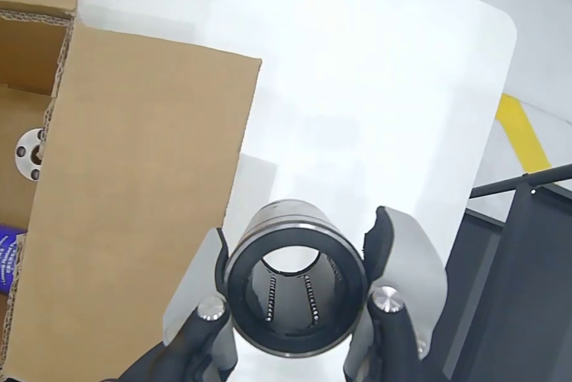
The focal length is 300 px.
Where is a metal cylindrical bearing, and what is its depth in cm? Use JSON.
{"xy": [296, 282], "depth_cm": 15.0}
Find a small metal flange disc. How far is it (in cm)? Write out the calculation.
Location: (27, 153)
Opposite edges: (26, 178), (29, 130)
Size in pixels = sqrt((29 - 26)^2 + (178 - 130)^2) = 48 px
Real size ≈ 5.1 cm
Distance from the camera = focal length * real size / size in pixels = 300 * 5.1 / 48 = 31.9 cm
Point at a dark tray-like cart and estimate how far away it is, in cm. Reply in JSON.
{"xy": [559, 315], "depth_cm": 56.5}
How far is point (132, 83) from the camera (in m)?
0.177
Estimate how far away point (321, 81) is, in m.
0.344
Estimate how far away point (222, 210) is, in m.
0.174
